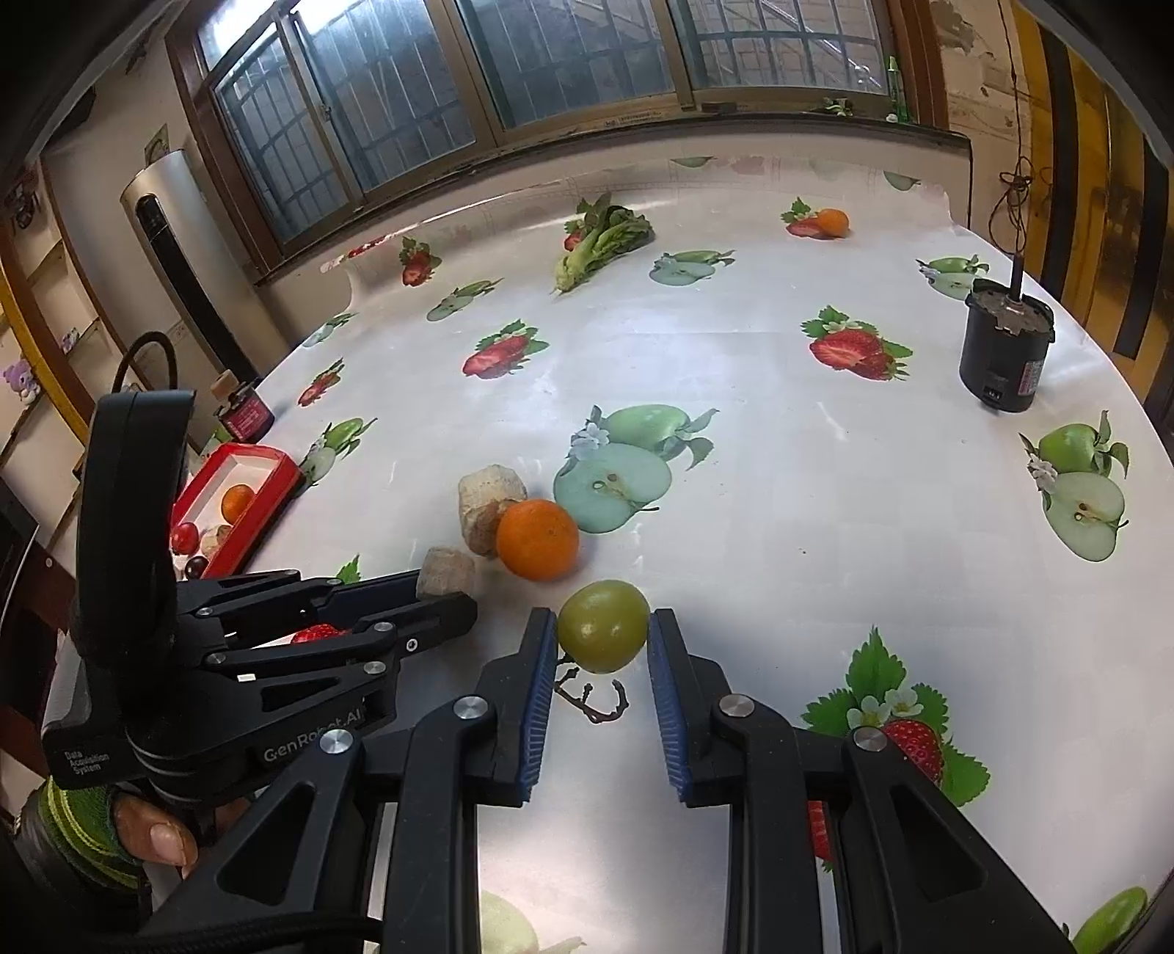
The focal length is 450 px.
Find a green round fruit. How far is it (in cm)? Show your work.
Location: (603, 625)
Opposite edges: (570, 659), (639, 590)
Size in the image = √((639 - 570)² + (659 - 590)²) = 98 px
Real size ≈ 2.8 cm
Distance from the camera = focal length × real size / size in the image = 450 × 2.8 / 98 = 12.9 cm
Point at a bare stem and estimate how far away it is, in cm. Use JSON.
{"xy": [594, 715], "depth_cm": 15.5}
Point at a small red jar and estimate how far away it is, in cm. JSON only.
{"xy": [246, 418], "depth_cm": 39.2}
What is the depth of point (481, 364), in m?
0.34
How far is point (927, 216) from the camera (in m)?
0.35
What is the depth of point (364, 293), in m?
0.60
